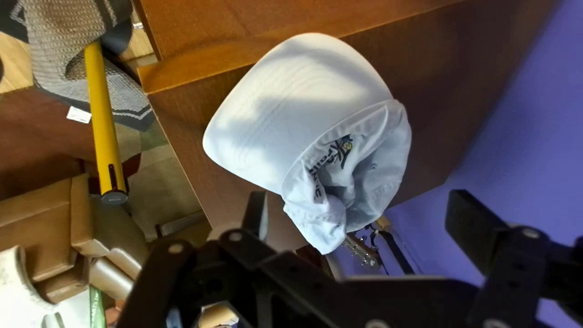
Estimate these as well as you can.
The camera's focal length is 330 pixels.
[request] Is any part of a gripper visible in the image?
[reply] Yes, dark gripper parts are visible.
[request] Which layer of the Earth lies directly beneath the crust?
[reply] The mantle
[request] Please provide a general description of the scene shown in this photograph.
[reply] A pale fabric cap with a curved brim rests against a brown wooden piece of furniture beside a purple-blue surface. To the left are a yellow pole with a dark end, a grey textured cloth and some brown cushioned items. Dark gripper parts are visible along the lower edge of the view.
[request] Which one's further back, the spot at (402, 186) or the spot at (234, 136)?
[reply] The spot at (402, 186)
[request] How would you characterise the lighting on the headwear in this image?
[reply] It is unevenly lit, with bright areas and soft shadows across the fabric.
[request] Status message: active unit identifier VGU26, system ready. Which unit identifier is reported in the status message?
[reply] VGU26
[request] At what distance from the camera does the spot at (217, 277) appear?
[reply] About 113 mm
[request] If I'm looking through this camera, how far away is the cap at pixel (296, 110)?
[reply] About 241 mm
